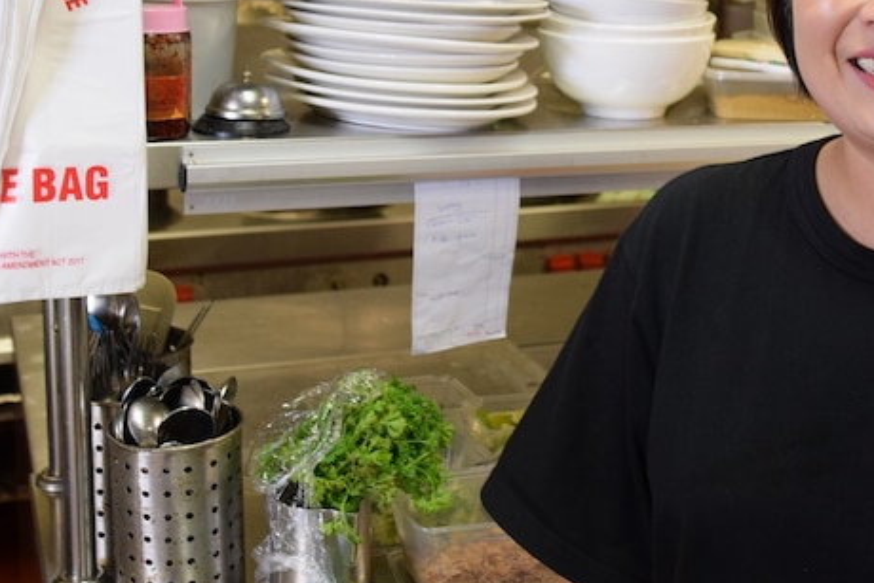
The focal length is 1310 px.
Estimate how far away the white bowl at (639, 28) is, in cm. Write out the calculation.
Edge pixels: (543, 22), (716, 24)
Actual size ≈ 23.3 cm
Apparent size = √((716 − 543)² + (24 − 22)²) = 173 px
Distance from the camera = focal length × actual size / apparent size = 1310 × 23.3 / 173 = 176.4 cm
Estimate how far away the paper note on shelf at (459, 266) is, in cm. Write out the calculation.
Edge pixels: (467, 179), (462, 346)
Actual size ≈ 21.1 cm
Apparent size = √((467 − 462)² + (346 − 179)²) = 167 px
Distance from the camera = focal length × actual size / apparent size = 1310 × 21.1 / 167 = 165.5 cm
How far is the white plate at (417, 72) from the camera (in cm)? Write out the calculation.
Edge pixels: (292, 56), (518, 67)
Actual size ≈ 27.5 cm
Apparent size = √((518 − 292)² + (67 − 56)²) = 226 px
Distance from the camera = focal length × actual size / apparent size = 1310 × 27.5 / 226 = 159.4 cm
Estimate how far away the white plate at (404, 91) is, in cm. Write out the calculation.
Edge pixels: (275, 82), (537, 89)
Actual size ≈ 31.9 cm
Apparent size = √((537 − 275)² + (89 − 82)²) = 262 px
Distance from the camera = focal length × actual size / apparent size = 1310 × 31.9 / 262 = 159.5 cm
